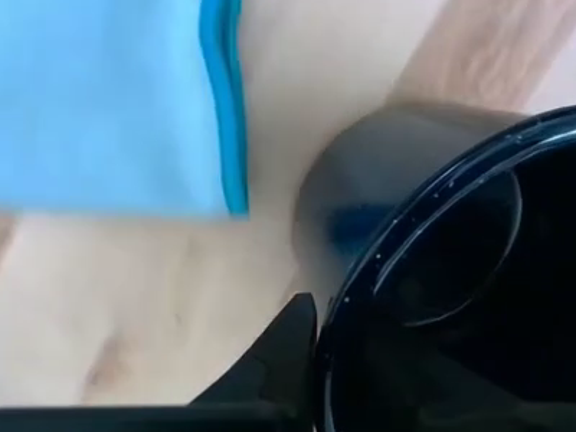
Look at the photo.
distance from camera to point (467, 163)? Measure in millimeters. Tell me briefly.
The camera is 78 mm from point (467, 163).
Compare point (376, 326) with point (167, 379): which one is closer to the camera? Tell me briefly.
Pretty sure it's point (376, 326).
which one closer to camera, point (138, 113) or point (81, 291)? Tell me briefly.
Going with point (138, 113).
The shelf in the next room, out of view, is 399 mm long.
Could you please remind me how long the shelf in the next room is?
399 mm
Check whether the dark mug at (536, 285) lies at a greater depth than point (172, 104). (Y/N)
Y
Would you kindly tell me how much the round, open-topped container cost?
Sorry, the photo can't show that.
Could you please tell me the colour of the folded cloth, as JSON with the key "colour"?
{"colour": "blue"}
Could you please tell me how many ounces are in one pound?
There are 16 ounces in one pound.
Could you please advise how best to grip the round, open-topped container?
Grip its rim gently, keeping it upright.
